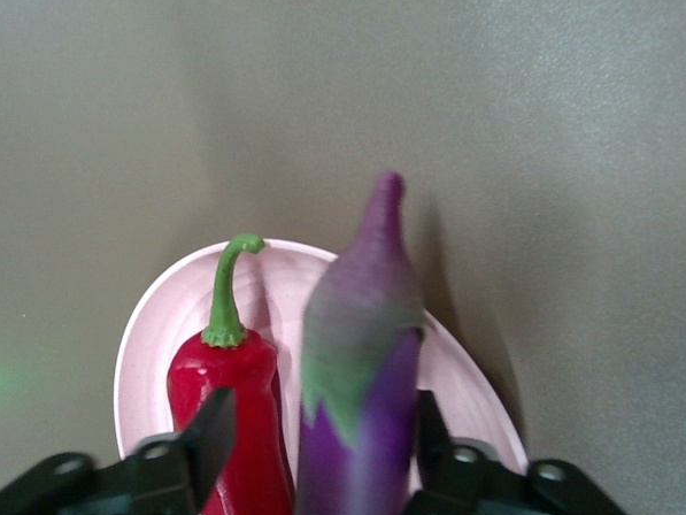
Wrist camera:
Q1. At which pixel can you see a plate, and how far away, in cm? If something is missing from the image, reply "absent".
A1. (164, 322), 20.9 centimetres

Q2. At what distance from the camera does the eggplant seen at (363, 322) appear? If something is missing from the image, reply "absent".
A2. About 11.5 centimetres.

